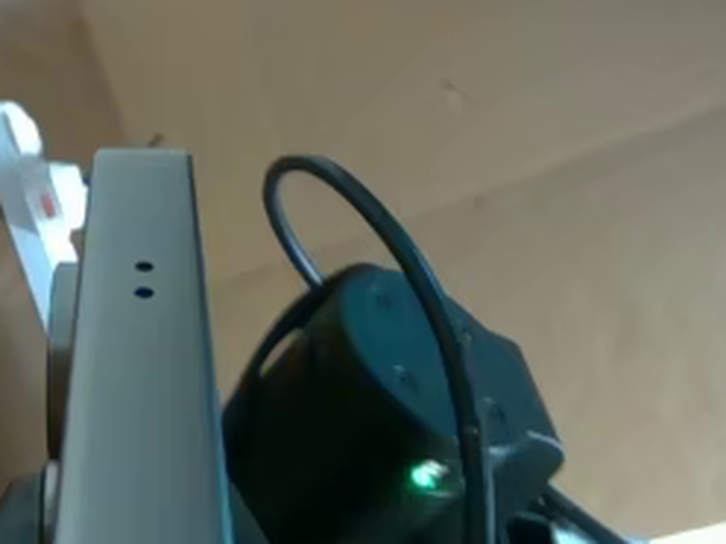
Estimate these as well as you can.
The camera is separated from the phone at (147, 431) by 85 mm.
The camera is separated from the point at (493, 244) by 1052 mm.
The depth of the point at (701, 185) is 1032 mm.
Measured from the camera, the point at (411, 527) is 233 mm away.
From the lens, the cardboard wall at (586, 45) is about 1026 mm away.
